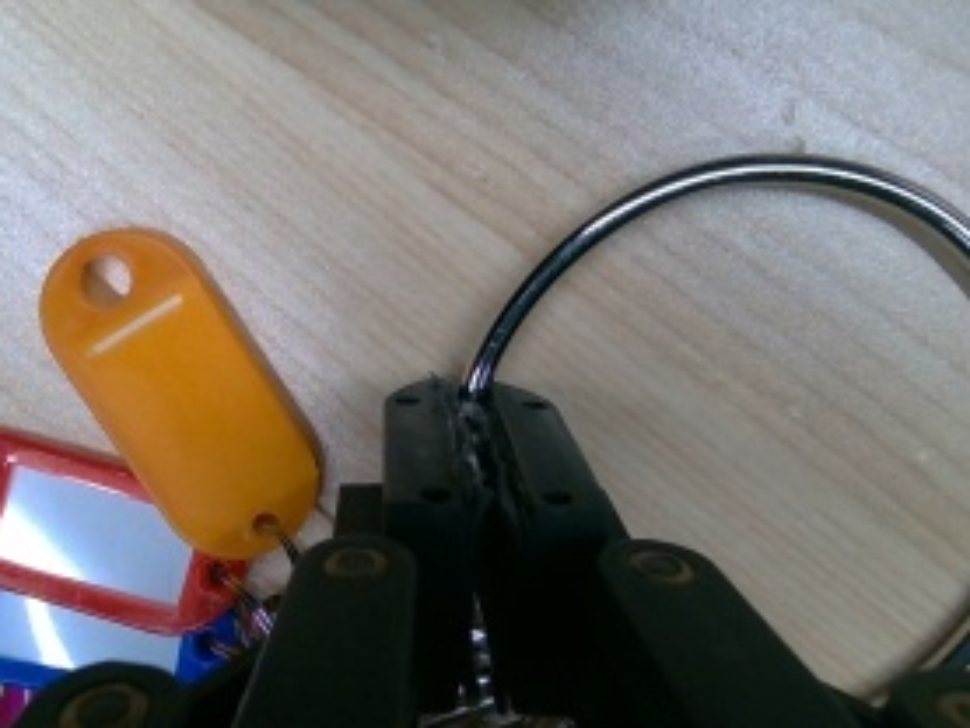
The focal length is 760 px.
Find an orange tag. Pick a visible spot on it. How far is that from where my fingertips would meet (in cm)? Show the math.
Where the fingertips would meet: pixel (461, 464), depth ≈ 11.2 cm
Orange tag: pixel (169, 372), depth ≈ 10.0 cm
Forward = object depth − fingertip depth = 10.0 − 11.2 = -1.2 cm
Right of the fingertips ≈ -3.9 cm
Down from the fingertips ≈ -1.3 cm
Distance = √(forward² + right² + down²) = √((-1.2)² + (-3.9)² + (-1.3)²) = 4.3 cm
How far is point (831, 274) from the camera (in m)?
0.101
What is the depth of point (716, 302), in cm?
10.2
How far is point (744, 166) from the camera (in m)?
0.096
